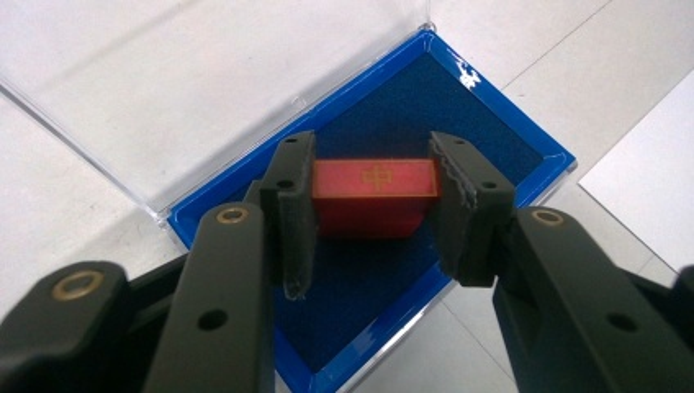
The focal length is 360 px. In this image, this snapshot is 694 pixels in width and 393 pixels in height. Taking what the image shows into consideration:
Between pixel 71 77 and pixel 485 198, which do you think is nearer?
pixel 485 198

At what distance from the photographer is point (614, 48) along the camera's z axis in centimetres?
17.4

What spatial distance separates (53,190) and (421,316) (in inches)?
6.10

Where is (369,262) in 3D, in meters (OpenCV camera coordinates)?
(0.008, 0.023, 0.124)

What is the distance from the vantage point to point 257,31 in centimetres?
17.2

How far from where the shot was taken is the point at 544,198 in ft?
0.482

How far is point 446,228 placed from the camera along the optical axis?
0.090 meters

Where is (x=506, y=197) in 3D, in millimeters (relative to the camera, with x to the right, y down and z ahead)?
(34, 0, 76)

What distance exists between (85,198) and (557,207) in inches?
7.62

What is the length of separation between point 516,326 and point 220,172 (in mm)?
106

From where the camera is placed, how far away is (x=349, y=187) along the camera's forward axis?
0.086 metres

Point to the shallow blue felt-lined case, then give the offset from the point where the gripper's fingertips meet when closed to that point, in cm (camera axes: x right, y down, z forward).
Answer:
(491, 123), offset (5.4, -2.5, 3.5)

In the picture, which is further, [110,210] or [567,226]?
[110,210]

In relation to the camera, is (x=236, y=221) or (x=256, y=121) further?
(x=256, y=121)

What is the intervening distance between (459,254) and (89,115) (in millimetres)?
165

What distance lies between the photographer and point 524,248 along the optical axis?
0.224 ft

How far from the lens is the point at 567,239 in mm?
68

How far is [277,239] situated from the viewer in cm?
7.9
